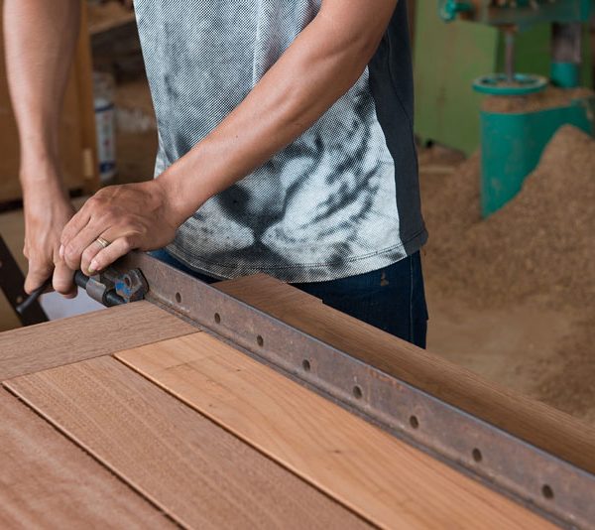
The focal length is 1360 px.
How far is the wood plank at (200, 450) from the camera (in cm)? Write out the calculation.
Edge pixels: (7, 382), (369, 529)
Actual span ≈ 41.1 cm
Span in the image = sqrt((369 - 7)^2 + (529 - 382)^2) = 391 px
Distance from the camera = focal length * actual span / span in the image = 1360 * 41.1 / 391 = 143.0 cm
